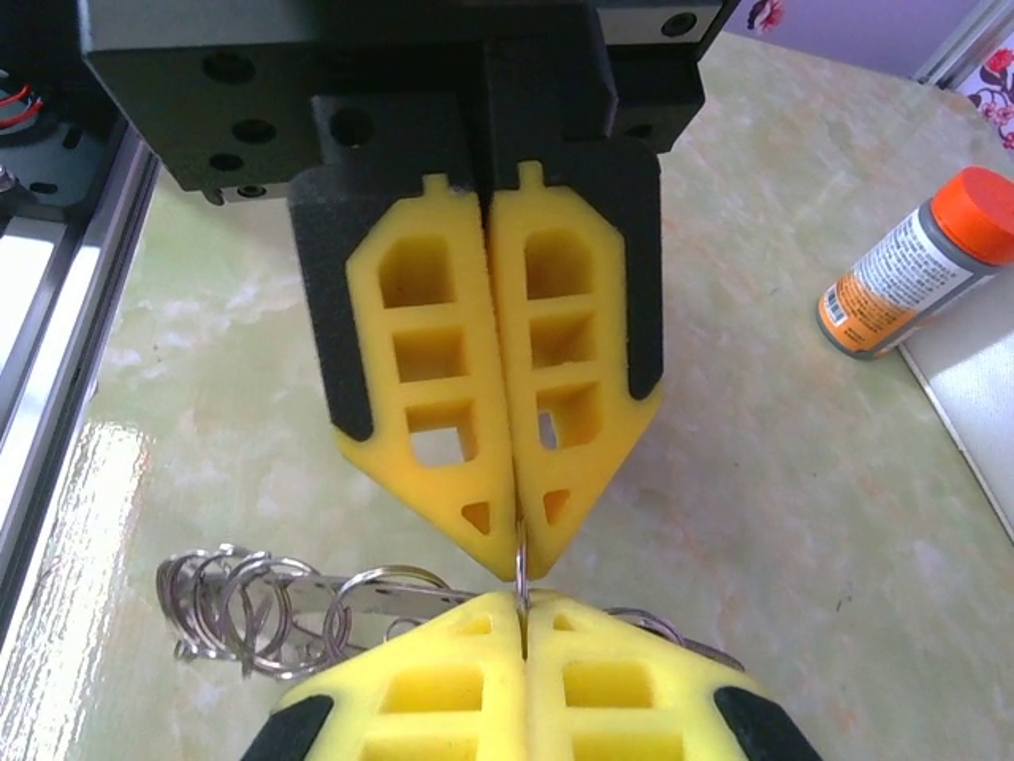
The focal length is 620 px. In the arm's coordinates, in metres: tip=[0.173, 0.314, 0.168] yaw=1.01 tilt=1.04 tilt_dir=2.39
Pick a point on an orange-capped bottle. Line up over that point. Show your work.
Orange-capped bottle: at (953, 244)
Spot straight below the gripper: (394, 715)
Offset right in the image ≈ 0.248 m
Offset up in the image ≈ 0.201 m
Image right, in the arm's axes = (cos(yaw), sin(yaw)) = (cos(1.01), sin(1.01)) = (0.532, 0.847)
Image up, in the arm's axes = (-sin(yaw), cos(yaw)) = (-0.847, 0.532)
Move = offset right · image right + offset up · image up = 0.248 · (0.532, 0.847) + 0.201 · (-0.847, 0.532) = (-0.038, 0.317) m
Goal = tip + move = (0.173, 0.314) + (-0.038, 0.317) = (0.135, 0.631) m
Distance to move = √((-0.038)² + 0.317²) = 0.319 m
Lined up already (within 0.02 m)? 0.319 ≥ 0.02, so no
